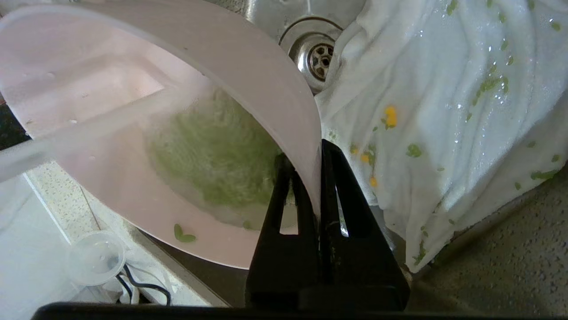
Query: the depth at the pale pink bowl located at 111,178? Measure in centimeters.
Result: Approximately 16.3 cm.
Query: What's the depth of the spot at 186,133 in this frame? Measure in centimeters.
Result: That's 16.6 cm.
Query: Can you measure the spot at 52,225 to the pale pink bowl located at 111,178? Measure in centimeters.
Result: Roughly 28.6 cm in a straight line.
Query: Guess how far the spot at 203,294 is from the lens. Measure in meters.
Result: The spot at 203,294 sits about 0.358 m away.
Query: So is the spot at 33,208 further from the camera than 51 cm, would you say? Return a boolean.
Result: False
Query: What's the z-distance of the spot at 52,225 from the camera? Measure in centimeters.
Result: I'd say 36.0 cm.
